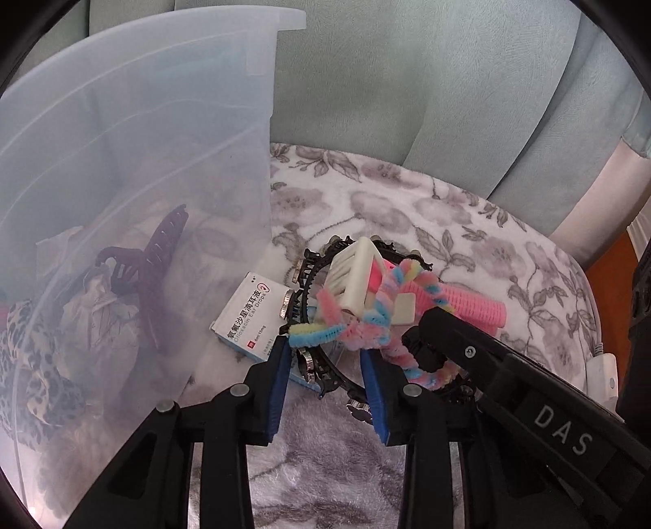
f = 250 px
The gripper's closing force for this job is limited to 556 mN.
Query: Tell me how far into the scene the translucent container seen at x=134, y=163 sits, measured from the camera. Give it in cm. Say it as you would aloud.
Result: five centimetres
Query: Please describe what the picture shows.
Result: A black gripper is positioned over a cluster of small items, including a pastel fuzzy twisted piece, a cream slotted object and a pink cylindrical object, beside a small white box and a clear plastic bin on a floral-patterned surface.
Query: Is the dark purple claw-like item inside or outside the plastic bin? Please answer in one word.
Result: Inside
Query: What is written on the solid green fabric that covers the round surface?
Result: The fabric covering the surface is not solid green; it is whitish with a grey floral pattern.
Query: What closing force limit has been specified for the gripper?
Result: 556 mN
